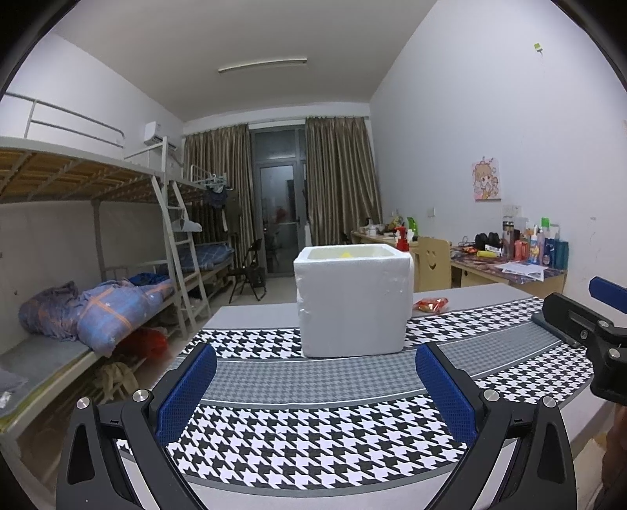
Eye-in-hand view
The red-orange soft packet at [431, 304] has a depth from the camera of 0.51 m.
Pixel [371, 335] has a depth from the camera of 0.36 m.
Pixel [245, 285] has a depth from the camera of 3.56 m.
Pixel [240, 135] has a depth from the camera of 3.47 m.
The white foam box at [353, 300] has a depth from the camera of 0.35 m.
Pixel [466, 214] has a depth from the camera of 1.65 m.
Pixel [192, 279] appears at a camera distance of 2.19 m.
